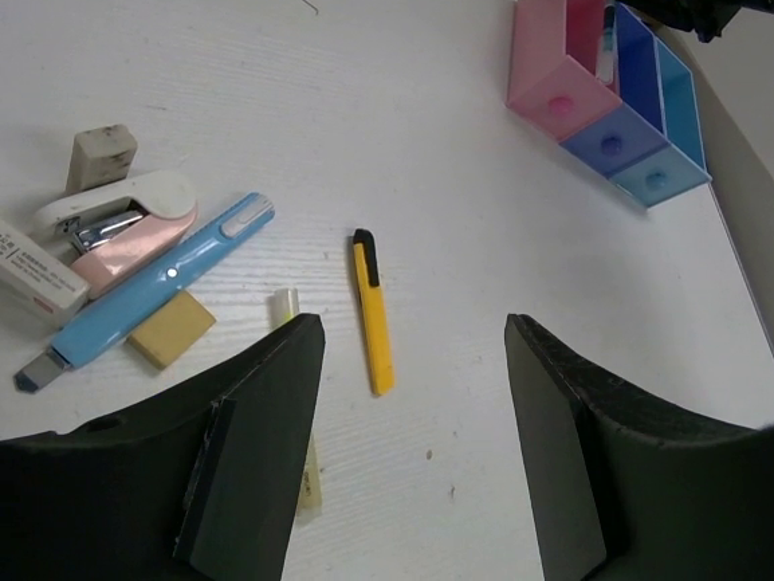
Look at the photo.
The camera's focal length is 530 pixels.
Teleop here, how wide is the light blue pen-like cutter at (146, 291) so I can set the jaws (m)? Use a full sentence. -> The real width of the light blue pen-like cutter at (146, 291) is roughly 0.019m.
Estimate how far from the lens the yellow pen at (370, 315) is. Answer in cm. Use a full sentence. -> The estimated depth of the yellow pen at (370, 315) from the camera is 31.7cm.
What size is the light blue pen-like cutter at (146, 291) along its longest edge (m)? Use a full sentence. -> The actual length of the light blue pen-like cutter at (146, 291) is close to 0.142m.
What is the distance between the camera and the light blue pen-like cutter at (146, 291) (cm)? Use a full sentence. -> From the lens, the light blue pen-like cutter at (146, 291) is about 24.5cm away.
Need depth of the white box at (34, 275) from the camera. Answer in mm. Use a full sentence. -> The depth of the white box at (34, 275) is 204mm.
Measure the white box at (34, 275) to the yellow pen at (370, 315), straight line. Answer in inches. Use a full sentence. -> A straight line from the white box at (34, 275) to the yellow pen at (370, 315) would be 6.6in long.
